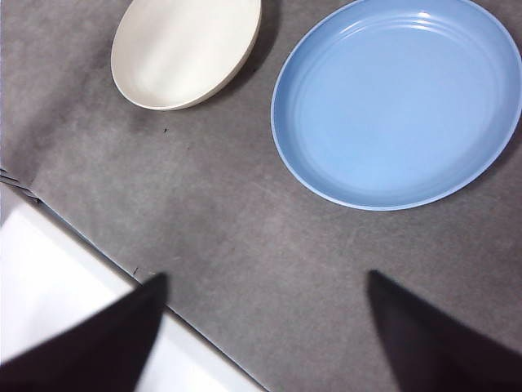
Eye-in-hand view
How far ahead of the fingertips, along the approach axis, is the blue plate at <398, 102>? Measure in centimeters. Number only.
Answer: 22.9
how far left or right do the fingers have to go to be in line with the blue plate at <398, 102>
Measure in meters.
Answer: right by 0.115
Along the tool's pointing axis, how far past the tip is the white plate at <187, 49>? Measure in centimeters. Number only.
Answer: 36.0
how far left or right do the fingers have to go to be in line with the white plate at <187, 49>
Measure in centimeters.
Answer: left by 9.4
